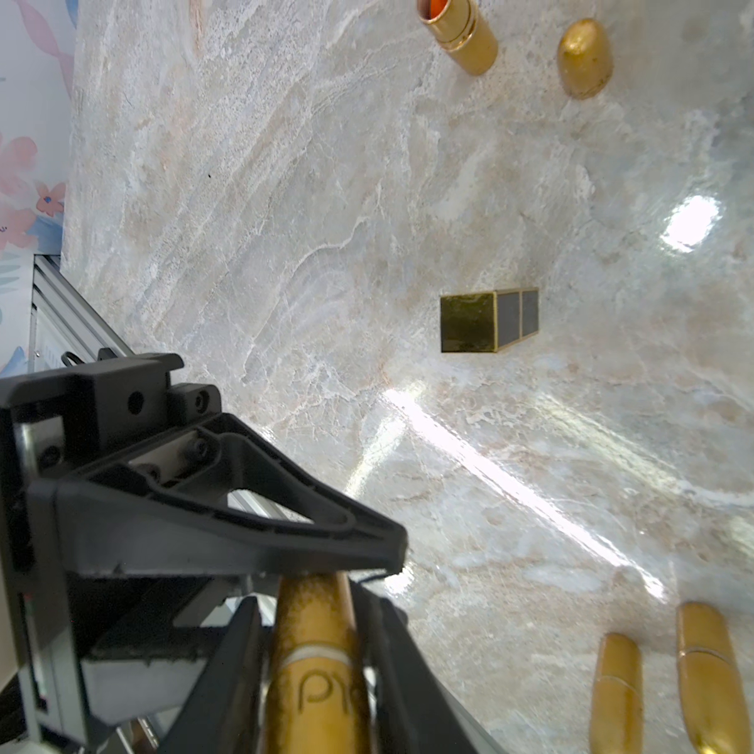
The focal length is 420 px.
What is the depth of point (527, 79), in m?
0.21
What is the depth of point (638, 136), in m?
0.18
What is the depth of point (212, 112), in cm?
33.9
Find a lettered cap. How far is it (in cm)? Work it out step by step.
Pixel: (320, 691)
Endpoints: (269, 662), (360, 662)
Size in pixels = 360 - 269 = 91 px
Real size ~ 1.8 cm
Depth = focal length * real size / size in pixels = 420 * 1.8 / 91 = 8.3 cm
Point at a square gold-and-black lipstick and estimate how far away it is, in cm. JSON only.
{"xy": [488, 318], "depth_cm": 16.3}
